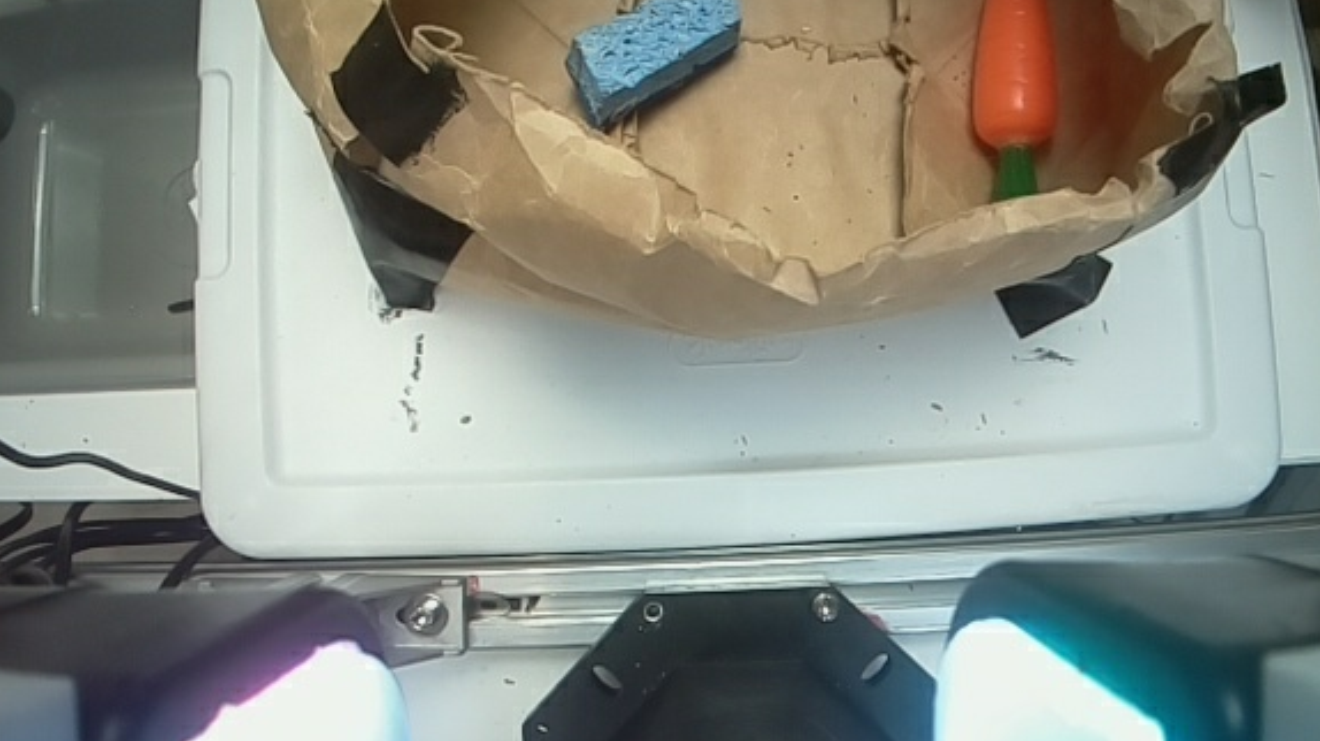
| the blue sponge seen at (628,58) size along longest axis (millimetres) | 66 |
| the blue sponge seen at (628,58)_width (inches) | 1 |
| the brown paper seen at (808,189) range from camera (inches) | 11 |
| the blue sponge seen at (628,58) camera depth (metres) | 0.26 |
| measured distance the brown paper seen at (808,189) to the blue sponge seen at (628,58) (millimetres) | 82 |
